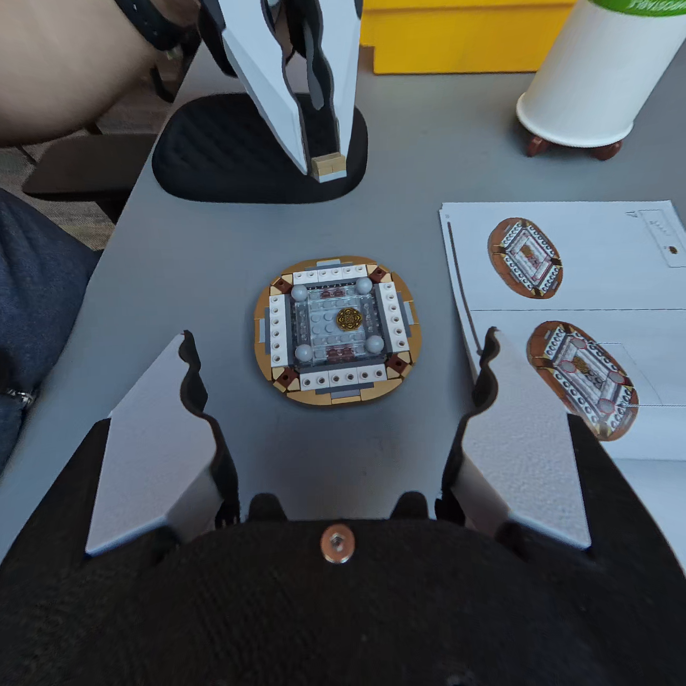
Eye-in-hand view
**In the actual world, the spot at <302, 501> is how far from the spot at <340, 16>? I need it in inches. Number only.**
9.6

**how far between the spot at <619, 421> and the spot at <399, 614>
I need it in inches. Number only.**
6.7

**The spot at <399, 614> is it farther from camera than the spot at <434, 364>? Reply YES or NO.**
NO

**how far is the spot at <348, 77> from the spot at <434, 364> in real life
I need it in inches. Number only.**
6.4

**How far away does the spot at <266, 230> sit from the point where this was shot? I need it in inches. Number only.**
9.0

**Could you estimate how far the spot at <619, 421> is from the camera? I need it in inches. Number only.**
5.8

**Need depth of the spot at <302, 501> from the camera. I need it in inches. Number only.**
6.0

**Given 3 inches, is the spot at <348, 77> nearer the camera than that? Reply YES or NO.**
NO

